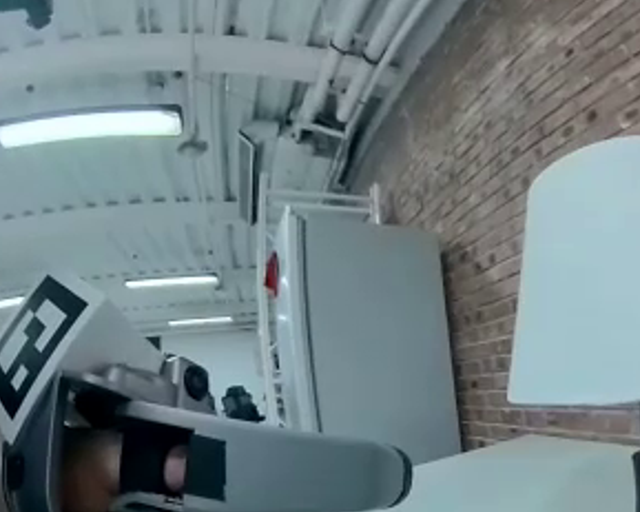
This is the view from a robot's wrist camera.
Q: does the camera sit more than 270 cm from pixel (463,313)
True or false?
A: False
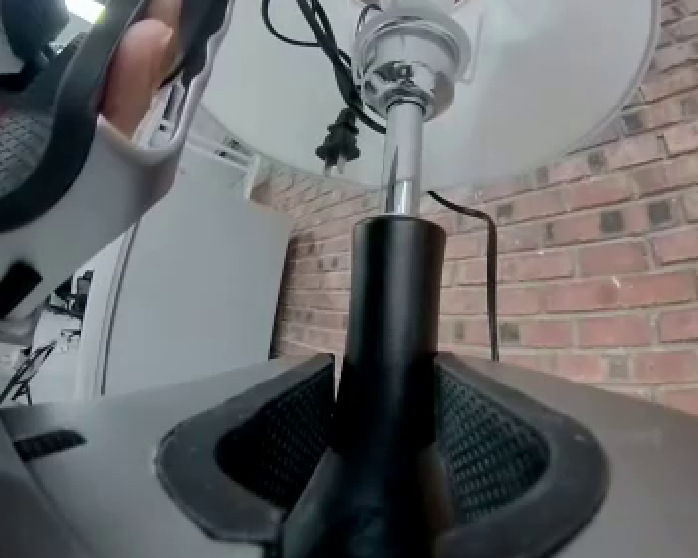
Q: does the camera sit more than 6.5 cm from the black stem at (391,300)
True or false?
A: True
